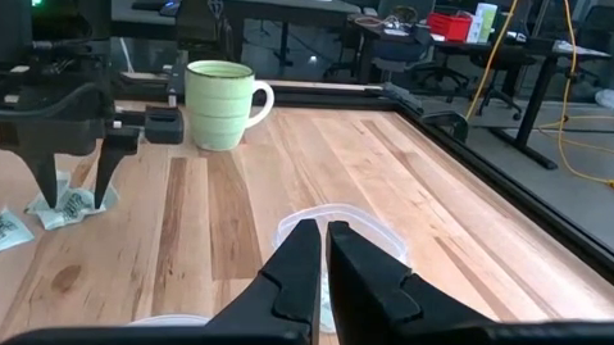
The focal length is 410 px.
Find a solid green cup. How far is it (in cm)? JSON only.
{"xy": [222, 85], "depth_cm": 50.3}
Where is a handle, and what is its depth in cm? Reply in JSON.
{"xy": [259, 86], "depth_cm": 56.6}
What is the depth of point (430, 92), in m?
3.894
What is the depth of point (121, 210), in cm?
40.3
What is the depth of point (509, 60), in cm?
304.7
